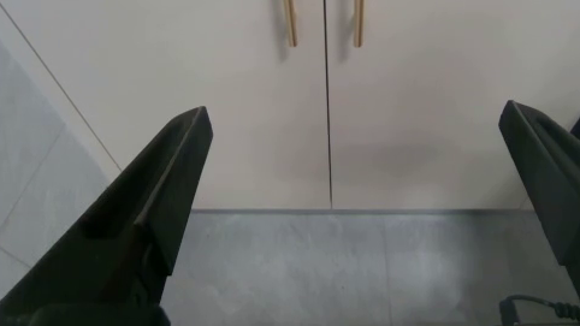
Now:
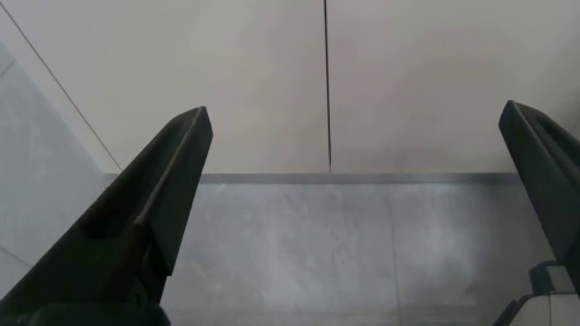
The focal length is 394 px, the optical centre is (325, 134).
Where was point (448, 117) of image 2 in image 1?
[433, 166]
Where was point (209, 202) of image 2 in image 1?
[223, 232]
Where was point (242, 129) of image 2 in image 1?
[255, 175]
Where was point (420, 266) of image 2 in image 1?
[410, 291]
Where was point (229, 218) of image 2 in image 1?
[241, 246]
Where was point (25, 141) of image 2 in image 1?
[72, 192]
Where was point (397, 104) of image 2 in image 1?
[389, 156]
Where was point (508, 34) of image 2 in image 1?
[482, 105]
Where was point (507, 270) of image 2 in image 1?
[487, 294]
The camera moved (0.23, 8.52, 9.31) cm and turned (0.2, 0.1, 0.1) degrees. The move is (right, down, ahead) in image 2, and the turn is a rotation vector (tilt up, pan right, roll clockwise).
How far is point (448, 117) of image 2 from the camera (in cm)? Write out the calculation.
Match in image 1: (433, 166)
Lens distortion: small
Without the rotation = (433, 166) rotated by (-0.2, -0.1, -0.1) degrees = (432, 167)
Disparity in y = 167 - 117 = 50 px
Pixels from centre = 167 - 134 = 33 px
Depth = (focal length * move down - pixels from centre * move ahead) / disparity = (394 * 8.52 - 33 * 9.31) / 50 = (3356.88 - 307.23) / 50 = 3049.65 / 50 = 61.0 cm
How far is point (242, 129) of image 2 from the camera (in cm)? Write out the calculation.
Match in image 1: (255, 175)
Lens distortion: small
Without the rotation = (255, 175) rotated by (-0.2, -0.1, -0.1) degrees = (254, 177)
Disparity in y = 177 - 129 = 48 px
Pixels from centre = 177 - 134 = 43 px
Depth = (focal length * move down - pixels from centre * move ahead) / disparity = (394 * 8.52 - 43 * 9.31) / 48 = (3356.88 - 400.33) / 48 = 2956.55 / 48 = 61.6 cm
